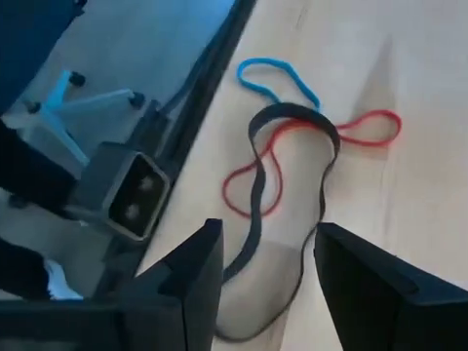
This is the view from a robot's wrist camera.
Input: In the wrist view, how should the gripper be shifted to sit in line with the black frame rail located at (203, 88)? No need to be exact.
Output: left 0.04 meters, up 0.03 meters
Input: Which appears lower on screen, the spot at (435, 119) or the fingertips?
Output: the fingertips
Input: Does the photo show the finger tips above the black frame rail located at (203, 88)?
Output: no
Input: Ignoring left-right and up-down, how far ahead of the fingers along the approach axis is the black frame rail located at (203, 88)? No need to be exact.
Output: 0.16 meters
